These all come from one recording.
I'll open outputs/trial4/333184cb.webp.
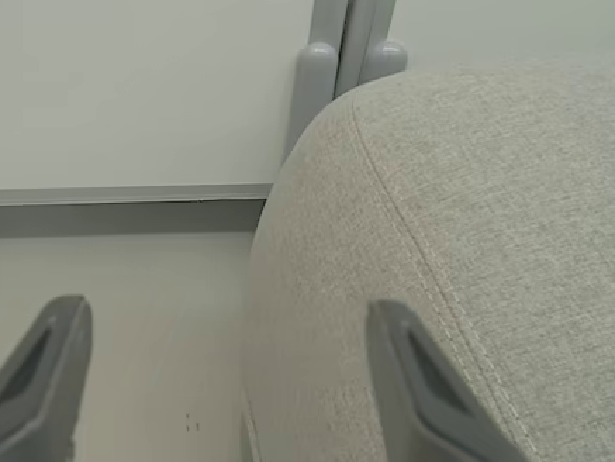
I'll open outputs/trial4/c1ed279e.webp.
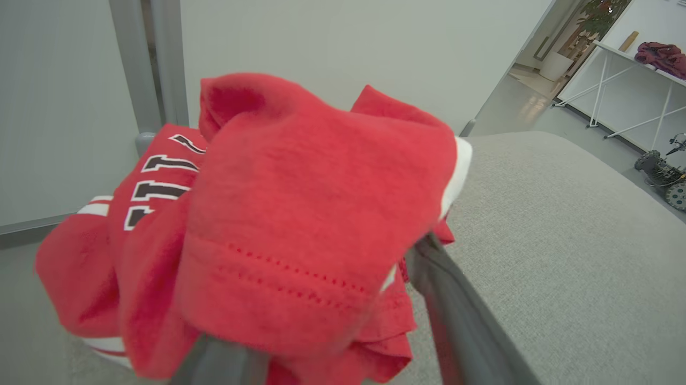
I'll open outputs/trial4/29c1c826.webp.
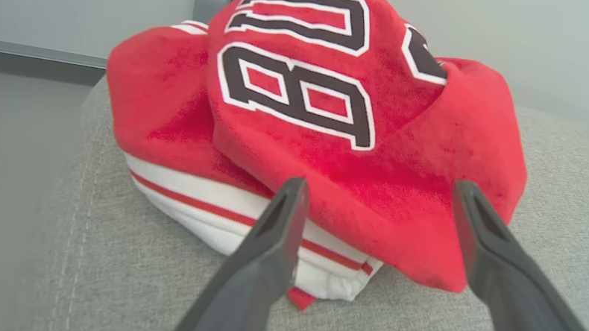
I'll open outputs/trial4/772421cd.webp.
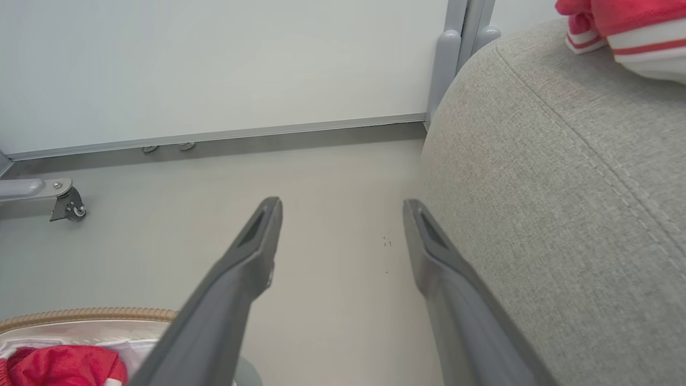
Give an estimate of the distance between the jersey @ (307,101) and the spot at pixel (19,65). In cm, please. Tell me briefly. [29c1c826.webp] It comes to 64.7 cm.
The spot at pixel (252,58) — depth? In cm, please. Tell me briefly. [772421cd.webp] Around 51.7 cm.
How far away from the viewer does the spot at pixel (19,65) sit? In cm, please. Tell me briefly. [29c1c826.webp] It's roughly 62.5 cm from the lens.
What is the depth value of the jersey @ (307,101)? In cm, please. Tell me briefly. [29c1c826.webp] Roughly 14.9 cm from the viewpoint.
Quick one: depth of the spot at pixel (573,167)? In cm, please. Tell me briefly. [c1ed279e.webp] Approximately 56.5 cm.
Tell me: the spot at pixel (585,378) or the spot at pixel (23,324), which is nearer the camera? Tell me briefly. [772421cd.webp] That would be the spot at pixel (585,378).
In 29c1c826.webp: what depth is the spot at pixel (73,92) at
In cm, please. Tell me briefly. I'd say 62.8 cm.
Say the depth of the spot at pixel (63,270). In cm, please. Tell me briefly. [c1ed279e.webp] I'd estimate 12.6 cm.
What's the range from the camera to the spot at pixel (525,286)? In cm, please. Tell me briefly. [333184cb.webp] Somewhere near 27.2 cm.
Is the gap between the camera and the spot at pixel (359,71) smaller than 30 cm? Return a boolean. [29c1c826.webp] True
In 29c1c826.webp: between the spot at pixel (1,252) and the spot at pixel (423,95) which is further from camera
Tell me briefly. The spot at pixel (1,252), it's more distant.
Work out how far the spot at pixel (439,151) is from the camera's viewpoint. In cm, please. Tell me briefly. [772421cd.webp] The depth is 30.2 cm.
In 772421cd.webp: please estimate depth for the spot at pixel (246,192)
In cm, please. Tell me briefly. Its depth is about 61.0 cm.
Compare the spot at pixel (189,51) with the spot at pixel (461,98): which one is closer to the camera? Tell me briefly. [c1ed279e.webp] Pretty sure it's the spot at pixel (189,51).
